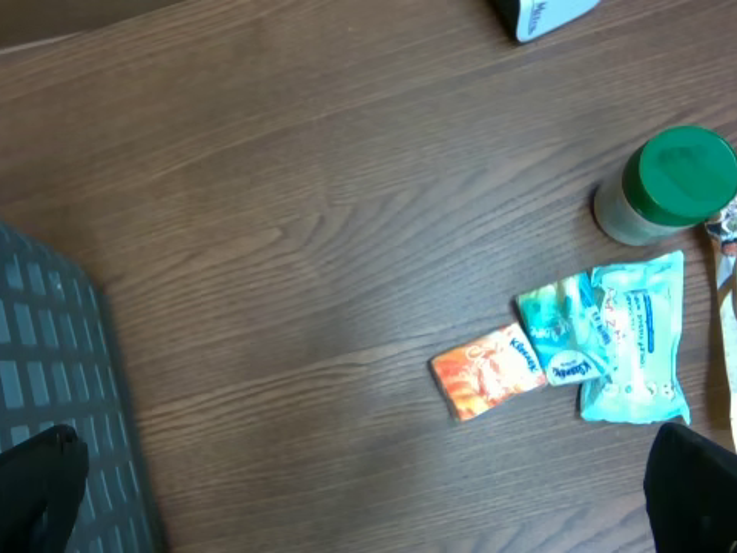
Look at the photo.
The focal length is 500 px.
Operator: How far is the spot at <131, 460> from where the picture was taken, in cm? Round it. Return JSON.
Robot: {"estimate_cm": 38}
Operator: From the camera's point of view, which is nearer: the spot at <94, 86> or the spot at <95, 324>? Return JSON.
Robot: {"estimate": "spot at <95, 324>"}
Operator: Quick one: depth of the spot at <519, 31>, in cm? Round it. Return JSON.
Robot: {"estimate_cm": 43}
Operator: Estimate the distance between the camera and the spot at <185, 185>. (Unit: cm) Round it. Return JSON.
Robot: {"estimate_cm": 45}
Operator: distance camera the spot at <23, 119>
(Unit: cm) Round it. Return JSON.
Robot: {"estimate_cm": 47}
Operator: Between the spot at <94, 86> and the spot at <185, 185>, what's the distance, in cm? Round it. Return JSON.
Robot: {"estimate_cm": 14}
